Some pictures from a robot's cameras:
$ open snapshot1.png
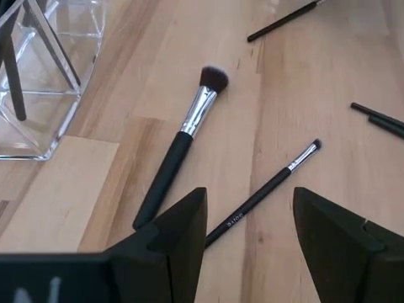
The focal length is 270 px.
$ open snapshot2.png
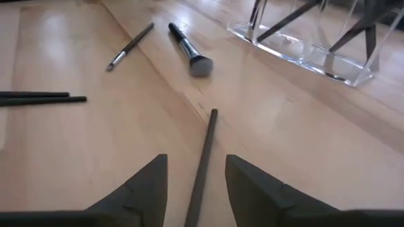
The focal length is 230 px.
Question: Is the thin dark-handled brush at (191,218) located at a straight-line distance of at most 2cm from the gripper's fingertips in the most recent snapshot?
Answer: No.

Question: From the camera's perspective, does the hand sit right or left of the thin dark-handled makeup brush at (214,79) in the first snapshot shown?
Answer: Right.

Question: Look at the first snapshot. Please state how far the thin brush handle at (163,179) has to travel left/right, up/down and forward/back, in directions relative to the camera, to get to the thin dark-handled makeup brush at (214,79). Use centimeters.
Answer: 2.9cm to the right, 7.4cm up, 4.6cm forward.

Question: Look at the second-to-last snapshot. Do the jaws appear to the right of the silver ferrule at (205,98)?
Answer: Yes.

